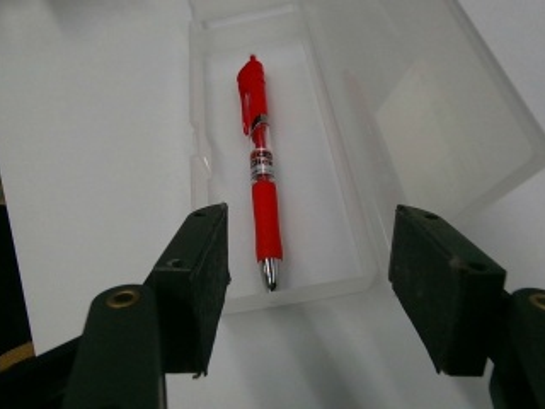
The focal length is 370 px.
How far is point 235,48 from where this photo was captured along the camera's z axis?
9.66 inches

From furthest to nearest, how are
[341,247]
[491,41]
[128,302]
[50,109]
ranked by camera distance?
1. [50,109]
2. [491,41]
3. [341,247]
4. [128,302]

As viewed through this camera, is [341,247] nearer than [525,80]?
Yes

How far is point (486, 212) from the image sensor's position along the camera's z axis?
165mm

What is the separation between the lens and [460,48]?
11.3cm

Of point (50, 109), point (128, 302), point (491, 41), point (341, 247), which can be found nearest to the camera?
point (128, 302)

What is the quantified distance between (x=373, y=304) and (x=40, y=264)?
0.16 meters

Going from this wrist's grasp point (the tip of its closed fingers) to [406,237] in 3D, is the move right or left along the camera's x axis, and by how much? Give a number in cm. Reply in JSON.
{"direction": "right", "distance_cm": 2.4}

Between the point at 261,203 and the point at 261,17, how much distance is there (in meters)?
0.16

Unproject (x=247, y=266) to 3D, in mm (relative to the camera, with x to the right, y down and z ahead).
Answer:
(-11, 28, 168)

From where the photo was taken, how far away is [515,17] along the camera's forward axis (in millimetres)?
222

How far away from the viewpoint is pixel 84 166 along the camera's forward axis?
213mm

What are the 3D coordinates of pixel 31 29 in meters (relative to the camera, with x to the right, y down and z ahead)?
(-0.191, -0.139, 0.292)

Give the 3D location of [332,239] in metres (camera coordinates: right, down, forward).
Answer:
(0.028, 0.016, 0.169)

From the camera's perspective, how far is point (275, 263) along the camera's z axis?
0.16 meters

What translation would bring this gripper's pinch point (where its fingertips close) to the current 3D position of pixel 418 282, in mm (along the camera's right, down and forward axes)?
(25, 12, -26)

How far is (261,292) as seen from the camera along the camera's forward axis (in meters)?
0.16

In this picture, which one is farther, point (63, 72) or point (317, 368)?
point (63, 72)

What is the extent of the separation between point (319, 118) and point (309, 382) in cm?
13.3

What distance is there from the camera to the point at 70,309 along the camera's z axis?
17.0 centimetres

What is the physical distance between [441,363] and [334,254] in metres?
0.09

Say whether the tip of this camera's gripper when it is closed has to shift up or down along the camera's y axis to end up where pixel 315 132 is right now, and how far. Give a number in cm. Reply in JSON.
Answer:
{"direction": "up", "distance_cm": 4.6}

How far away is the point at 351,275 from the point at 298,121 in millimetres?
92

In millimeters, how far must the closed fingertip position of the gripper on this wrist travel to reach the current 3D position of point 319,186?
75

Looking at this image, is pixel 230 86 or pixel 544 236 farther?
pixel 230 86

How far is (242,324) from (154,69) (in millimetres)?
180

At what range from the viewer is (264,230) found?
0.16 meters
